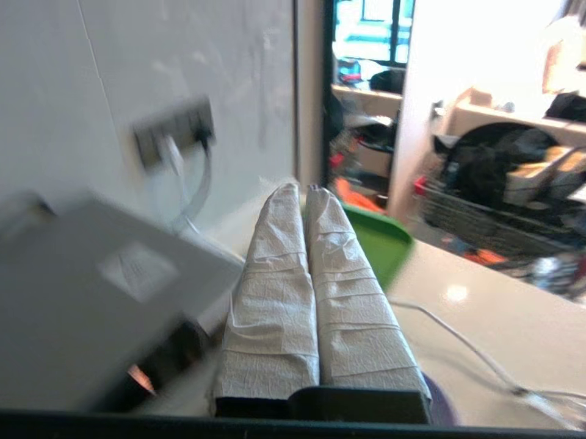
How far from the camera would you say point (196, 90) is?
2.201 ft

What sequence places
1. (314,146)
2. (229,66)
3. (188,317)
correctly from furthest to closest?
(314,146)
(229,66)
(188,317)

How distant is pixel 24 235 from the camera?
48.1 cm

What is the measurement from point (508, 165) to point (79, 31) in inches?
47.71

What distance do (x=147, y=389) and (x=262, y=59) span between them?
63.7 cm

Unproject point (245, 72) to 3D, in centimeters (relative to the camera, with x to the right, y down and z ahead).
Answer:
(-9.3, -28.0, 74.5)

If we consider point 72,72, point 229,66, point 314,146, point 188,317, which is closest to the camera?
point 188,317

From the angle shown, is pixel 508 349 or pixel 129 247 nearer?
pixel 129 247

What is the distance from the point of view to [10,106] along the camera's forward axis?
18.02 inches

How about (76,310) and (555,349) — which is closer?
(76,310)

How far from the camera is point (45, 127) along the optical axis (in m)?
0.50

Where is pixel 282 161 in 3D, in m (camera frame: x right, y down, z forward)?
(-0.026, -0.138, 0.945)

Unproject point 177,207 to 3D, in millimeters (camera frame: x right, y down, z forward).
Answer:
(-221, -24, 732)

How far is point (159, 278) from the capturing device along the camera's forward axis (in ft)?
1.35

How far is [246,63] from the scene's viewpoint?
74.0 centimetres

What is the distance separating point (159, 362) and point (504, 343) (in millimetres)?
642

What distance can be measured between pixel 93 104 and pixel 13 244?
0.720 feet

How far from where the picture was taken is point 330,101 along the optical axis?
981 mm

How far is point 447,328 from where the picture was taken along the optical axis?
0.76 metres

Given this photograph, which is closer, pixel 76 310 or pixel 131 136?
pixel 76 310

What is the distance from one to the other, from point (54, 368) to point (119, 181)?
1.157 feet

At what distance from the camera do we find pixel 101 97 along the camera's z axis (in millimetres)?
543

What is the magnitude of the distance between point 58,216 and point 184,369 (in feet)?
0.96
